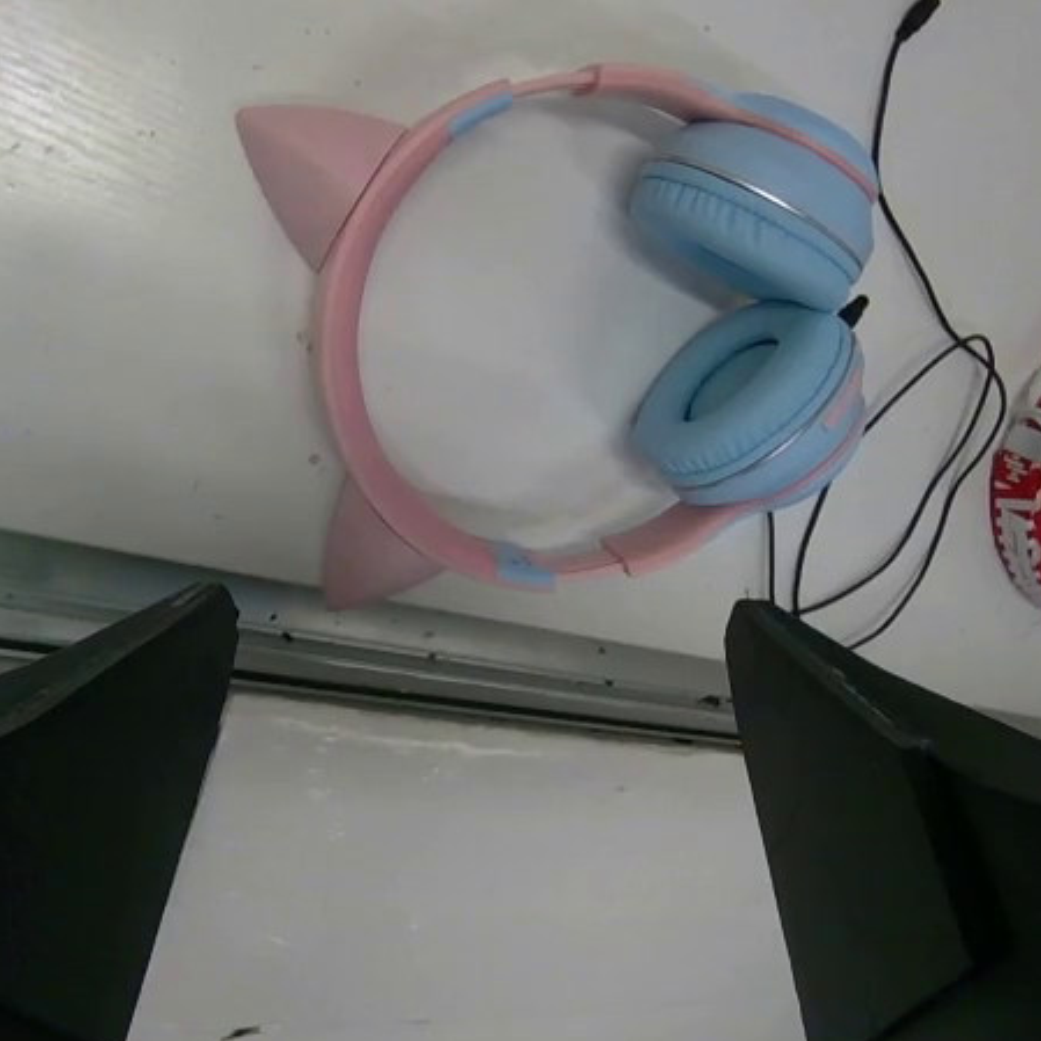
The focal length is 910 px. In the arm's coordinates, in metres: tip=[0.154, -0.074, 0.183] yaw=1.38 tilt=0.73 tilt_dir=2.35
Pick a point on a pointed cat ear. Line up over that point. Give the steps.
Pointed cat ear: pixel (314, 156)
Where the gripper would land: (253, 414)
Error right in the image ~ 0.024 m
Error up in the image ~ 0.081 m
Image right, in the arm's axes = (cos(yaw), sin(yaw)) = (cos(1.38), sin(1.38)) = (0.190, 0.982)
Image up, in the arm's axes = (-sin(yaw), cos(yaw)) = (-0.982, 0.190)
Move = error right * image right + error up * image up = 0.024 * (0.190, 0.982) + 0.081 * (-0.982, 0.190) = (-0.075, 0.039) m
New position = tip + move = (0.154, -0.074) + (-0.075, 0.039) = (0.079, -0.035) m
Distance to move = sqrt((-0.075)**2 + 0.039**2) = 0.085 m
Lined up before the move (within 0.02 m)? 0.085 >= 0.02, so no
